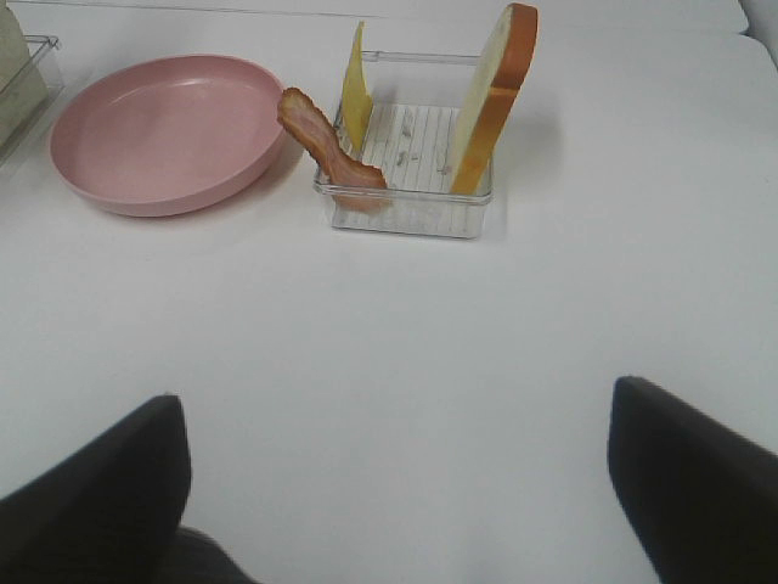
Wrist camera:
To be aimed dead at the slice seen at column 506, row 55, I should move in my camera view up.
The TCP, moving up or down in the tool frame to center on the bacon strip, needs to go 1.6 cm up.
The fingertips would draw even with the slice seen at column 506, row 55 after a forward move of 32.4 cm.
For the fingertips to be even with the bacon strip, the arm must advance 34.9 cm.
Aligning the TCP with the slice seen at column 506, row 55 requires a shift to the right.
